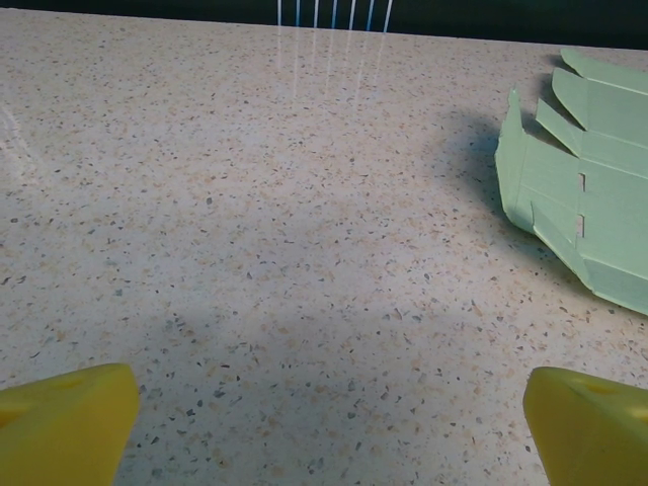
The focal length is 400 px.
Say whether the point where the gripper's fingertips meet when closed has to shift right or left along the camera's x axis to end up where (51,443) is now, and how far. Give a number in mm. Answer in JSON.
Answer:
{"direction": "left", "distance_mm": 48}

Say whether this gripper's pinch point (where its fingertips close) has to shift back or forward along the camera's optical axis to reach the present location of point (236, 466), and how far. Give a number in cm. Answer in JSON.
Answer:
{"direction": "forward", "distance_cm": 4.8}

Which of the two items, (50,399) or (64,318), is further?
(64,318)

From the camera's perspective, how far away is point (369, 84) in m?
0.32

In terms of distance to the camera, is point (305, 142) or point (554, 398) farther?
point (305, 142)

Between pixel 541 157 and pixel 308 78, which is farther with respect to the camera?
pixel 308 78

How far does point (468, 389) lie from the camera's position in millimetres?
167

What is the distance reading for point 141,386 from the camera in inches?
6.14

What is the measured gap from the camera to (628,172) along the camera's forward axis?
0.28 metres

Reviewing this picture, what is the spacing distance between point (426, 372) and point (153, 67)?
0.30m

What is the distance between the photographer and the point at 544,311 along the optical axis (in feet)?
0.64

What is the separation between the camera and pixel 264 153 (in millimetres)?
256

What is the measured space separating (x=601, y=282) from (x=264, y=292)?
0.18 meters

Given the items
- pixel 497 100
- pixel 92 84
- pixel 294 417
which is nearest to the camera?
pixel 294 417

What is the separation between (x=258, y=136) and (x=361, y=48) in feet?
0.56

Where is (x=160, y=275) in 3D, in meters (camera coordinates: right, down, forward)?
(-0.079, 0.016, 0.190)

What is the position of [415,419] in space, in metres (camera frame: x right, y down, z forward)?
(0.037, 0.071, 0.157)

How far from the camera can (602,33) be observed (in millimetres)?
435

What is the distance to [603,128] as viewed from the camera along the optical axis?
12.31 inches

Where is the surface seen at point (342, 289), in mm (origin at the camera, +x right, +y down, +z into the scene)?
(9, 23, 194)

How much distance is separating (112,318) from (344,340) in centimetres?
10.3

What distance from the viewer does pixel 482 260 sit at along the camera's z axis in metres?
0.21

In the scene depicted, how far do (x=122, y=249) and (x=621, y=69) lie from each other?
47.2cm

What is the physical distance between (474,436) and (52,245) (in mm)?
214

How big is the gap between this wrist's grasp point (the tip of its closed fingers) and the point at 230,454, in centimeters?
7.6

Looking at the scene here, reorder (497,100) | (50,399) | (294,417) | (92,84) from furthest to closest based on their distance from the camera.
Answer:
1. (497,100)
2. (92,84)
3. (294,417)
4. (50,399)

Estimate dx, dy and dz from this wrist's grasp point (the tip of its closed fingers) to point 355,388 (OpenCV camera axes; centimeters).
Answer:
(1.2, 2.6, 7.0)
